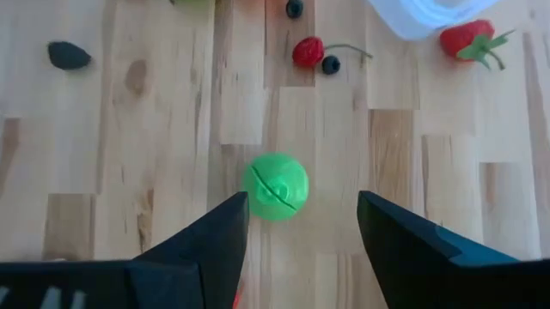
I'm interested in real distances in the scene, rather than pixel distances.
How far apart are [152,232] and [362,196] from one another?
0.187m

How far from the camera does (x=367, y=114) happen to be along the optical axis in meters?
0.233

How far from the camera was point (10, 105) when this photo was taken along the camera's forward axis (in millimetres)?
235

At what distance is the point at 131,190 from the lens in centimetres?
22.7

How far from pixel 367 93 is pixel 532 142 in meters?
0.143

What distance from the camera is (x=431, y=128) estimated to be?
0.232 metres

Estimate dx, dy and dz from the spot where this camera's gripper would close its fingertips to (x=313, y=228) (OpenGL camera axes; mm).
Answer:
(16, -41, -114)

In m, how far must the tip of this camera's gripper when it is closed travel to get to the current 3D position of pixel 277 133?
0.129

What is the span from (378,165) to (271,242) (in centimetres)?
10.7

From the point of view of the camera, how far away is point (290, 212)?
0.623 feet

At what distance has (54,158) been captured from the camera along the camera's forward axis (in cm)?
23.0

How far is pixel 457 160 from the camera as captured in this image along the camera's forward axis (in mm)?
229

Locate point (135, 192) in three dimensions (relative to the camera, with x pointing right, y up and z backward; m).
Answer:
(-0.119, -0.031, -0.227)

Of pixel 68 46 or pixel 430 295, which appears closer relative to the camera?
pixel 430 295

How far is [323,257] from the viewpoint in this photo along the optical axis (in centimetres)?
22.1

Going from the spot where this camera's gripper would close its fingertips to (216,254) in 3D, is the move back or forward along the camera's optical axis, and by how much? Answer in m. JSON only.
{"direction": "back", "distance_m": 0.041}

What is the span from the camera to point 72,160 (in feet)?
0.755

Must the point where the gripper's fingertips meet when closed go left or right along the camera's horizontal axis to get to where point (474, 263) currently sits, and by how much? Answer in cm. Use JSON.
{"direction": "right", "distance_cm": 2.7}

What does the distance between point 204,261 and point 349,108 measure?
0.198m

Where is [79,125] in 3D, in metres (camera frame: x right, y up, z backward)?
(-0.170, 0.025, -0.233)

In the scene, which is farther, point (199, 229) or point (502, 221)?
point (502, 221)

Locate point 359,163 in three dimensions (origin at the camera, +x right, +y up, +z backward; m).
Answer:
(0.066, -0.007, -0.229)

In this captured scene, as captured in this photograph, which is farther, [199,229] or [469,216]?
[469,216]

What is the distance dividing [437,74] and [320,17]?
4.41 inches

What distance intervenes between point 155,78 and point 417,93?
0.223m
